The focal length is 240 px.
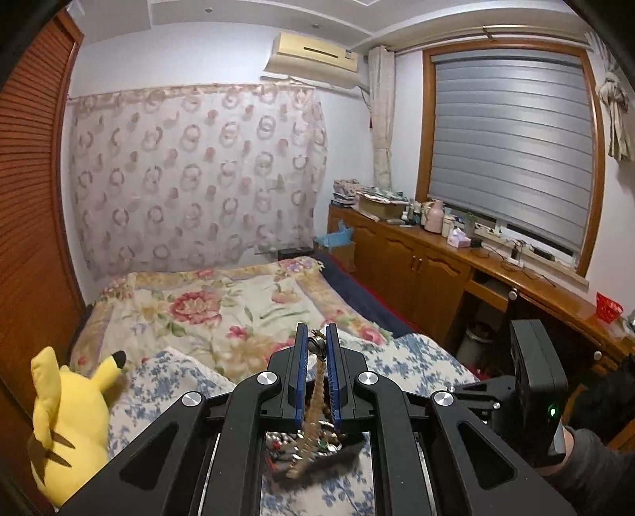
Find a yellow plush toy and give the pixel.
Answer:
(67, 416)

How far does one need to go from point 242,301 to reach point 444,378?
95.7cm

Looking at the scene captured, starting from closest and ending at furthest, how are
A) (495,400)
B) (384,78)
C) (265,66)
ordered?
1. (495,400)
2. (265,66)
3. (384,78)

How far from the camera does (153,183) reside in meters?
1.514

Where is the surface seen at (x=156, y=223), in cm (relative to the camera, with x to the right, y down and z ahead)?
(-129.9, -37.6, 164.7)

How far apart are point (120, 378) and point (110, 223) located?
1.549 metres

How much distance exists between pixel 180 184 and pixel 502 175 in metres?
2.419

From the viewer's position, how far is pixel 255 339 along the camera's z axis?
0.880 meters

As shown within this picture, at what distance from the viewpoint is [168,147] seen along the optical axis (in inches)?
57.64

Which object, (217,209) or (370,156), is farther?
(370,156)

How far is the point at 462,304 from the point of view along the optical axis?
1311 mm

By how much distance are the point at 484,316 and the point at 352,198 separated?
151.3 centimetres

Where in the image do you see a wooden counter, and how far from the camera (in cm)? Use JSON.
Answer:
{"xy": [456, 254], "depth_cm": 128.2}

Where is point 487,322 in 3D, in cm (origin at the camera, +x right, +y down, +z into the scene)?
(124.8, 38.2, 145.2)

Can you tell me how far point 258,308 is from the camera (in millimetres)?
1098

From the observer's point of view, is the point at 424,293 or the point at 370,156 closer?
the point at 424,293

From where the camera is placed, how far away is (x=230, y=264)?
2.122m

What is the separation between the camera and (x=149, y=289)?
107.2cm

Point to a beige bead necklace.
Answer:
[313,401]

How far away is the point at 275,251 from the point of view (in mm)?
2277
